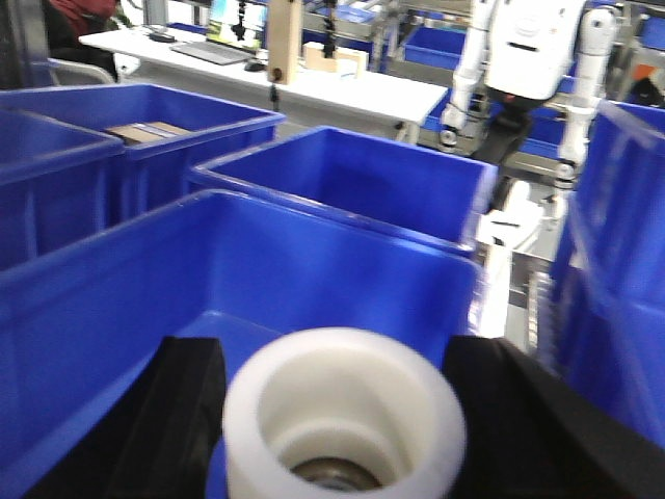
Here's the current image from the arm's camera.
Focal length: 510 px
How far are the surface at column 188, row 448 and the surface at column 288, row 318 from each other? [cm]
around 55.2 centimeters

Measure how far the surface at column 179, row 341 and the surface at column 96, row 202 are from each other. [cm]
around 60.8 centimeters

Based on this photo, what's the distance between the surface at column 619, row 238 and the surface at column 250, row 462? [cm]
around 59.6 centimeters

What's the range from the camera to the surface at column 188, row 448? [cm]
around 8.2 centimeters

